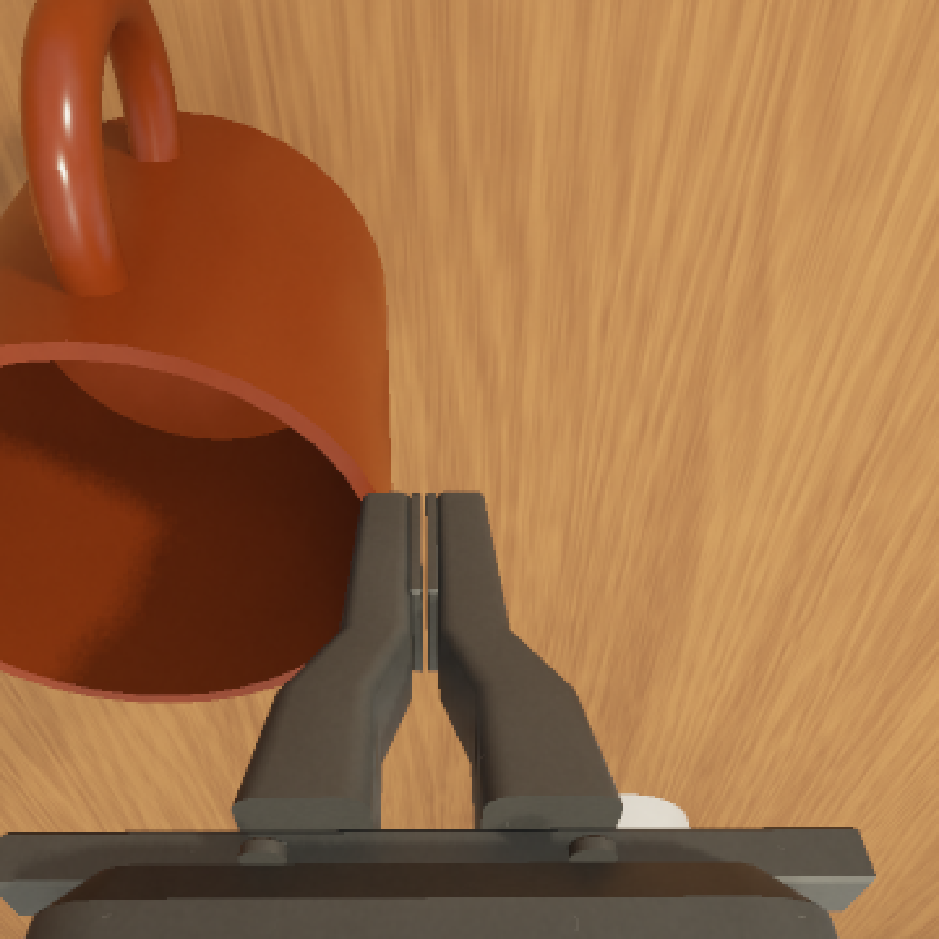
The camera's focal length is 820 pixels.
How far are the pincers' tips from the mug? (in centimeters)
11 centimetres

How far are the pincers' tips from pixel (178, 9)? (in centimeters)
11 centimetres

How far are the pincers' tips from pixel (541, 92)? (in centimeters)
10 centimetres

